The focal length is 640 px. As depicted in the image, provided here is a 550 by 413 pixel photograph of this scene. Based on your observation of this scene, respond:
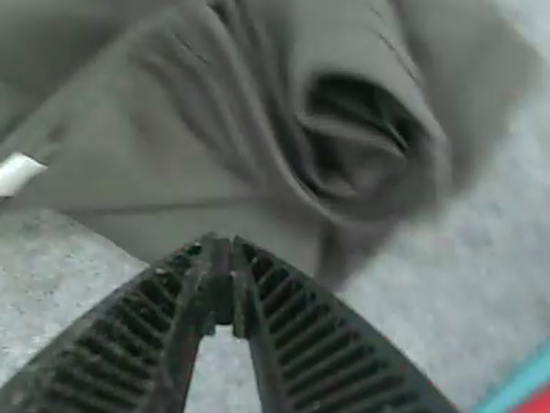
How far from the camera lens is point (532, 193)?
22.3cm

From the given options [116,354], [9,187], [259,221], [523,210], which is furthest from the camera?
[523,210]

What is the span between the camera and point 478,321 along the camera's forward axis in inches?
9.27

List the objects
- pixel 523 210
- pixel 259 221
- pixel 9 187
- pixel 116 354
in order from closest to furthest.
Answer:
pixel 116 354 → pixel 9 187 → pixel 259 221 → pixel 523 210

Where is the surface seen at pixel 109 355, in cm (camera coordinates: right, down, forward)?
(-2.5, 2.2, 9.8)

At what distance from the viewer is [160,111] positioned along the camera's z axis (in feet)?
0.611

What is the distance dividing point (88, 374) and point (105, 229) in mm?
109

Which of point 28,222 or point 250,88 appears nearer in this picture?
point 250,88

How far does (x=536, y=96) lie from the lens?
0.701 ft

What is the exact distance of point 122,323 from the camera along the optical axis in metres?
0.106

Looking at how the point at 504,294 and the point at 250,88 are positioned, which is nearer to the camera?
the point at 250,88

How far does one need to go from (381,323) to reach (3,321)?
130 mm

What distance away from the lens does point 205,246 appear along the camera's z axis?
130mm

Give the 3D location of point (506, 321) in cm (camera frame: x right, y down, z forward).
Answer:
(8.4, 4.1, 23.7)

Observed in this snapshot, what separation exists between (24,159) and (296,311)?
0.098 metres

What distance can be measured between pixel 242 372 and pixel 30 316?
0.076m

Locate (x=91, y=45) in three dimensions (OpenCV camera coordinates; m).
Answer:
(-0.052, -0.046, 0.180)

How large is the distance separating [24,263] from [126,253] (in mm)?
33

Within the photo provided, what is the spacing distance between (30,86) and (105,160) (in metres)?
0.029

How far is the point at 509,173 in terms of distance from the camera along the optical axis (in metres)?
0.221

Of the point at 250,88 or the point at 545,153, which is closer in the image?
the point at 250,88

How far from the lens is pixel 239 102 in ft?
0.620

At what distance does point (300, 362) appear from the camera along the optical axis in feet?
0.320
